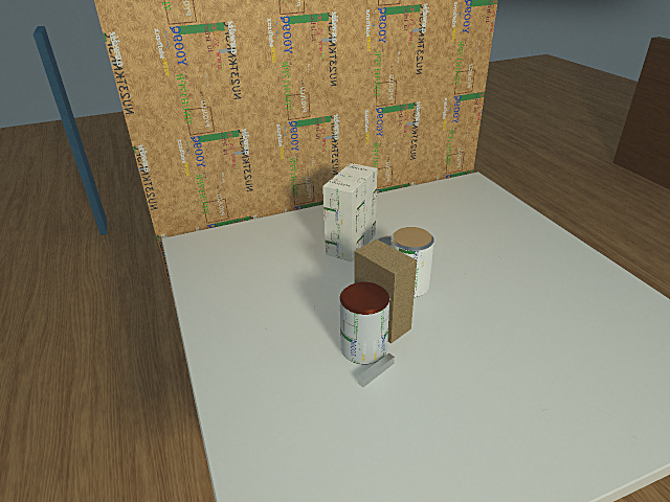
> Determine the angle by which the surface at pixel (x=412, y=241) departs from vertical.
90°
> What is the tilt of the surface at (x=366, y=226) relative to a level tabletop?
90°
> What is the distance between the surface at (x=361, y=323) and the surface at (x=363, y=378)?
8 cm
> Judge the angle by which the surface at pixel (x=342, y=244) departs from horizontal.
90°
